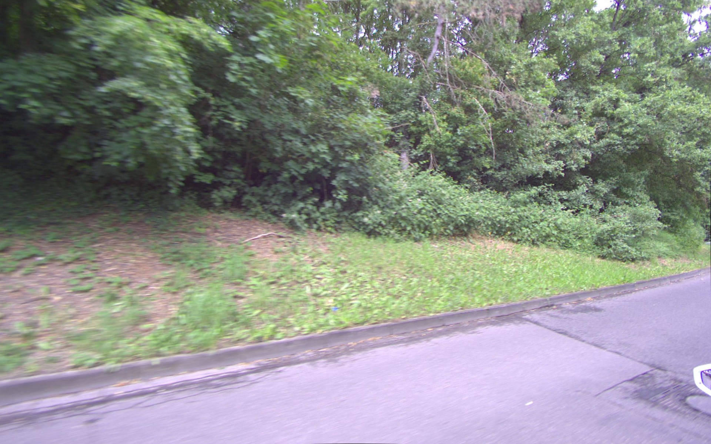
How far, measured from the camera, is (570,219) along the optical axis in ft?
38.8

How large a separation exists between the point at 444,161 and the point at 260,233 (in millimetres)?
8671

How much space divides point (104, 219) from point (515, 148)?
14571mm

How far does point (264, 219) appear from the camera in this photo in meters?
7.72

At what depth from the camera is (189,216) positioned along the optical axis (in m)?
7.08

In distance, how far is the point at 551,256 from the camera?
10.4 m

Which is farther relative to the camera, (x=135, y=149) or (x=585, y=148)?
(x=585, y=148)

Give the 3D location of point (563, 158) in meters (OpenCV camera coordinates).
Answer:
(8.52, -2.65, 15.13)

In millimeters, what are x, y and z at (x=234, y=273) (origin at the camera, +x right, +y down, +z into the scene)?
(-1855, 714, 5491)

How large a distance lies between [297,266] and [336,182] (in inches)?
109

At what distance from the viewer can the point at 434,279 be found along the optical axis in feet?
22.4

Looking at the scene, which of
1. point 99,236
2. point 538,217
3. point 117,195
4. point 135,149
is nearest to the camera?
point 135,149

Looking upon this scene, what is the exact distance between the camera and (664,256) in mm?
15182

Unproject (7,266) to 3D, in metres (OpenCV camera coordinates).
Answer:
(-4.33, 0.50, 4.49)

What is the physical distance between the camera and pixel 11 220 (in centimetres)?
538

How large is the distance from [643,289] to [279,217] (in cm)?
888

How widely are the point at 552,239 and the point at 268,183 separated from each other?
9.24 m

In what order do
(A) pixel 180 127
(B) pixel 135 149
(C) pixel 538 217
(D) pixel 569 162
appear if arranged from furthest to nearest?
1. (D) pixel 569 162
2. (C) pixel 538 217
3. (B) pixel 135 149
4. (A) pixel 180 127

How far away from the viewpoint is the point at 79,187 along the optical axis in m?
6.46

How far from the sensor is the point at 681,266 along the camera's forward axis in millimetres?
13134

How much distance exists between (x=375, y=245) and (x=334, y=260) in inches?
48.1

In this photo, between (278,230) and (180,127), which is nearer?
(180,127)
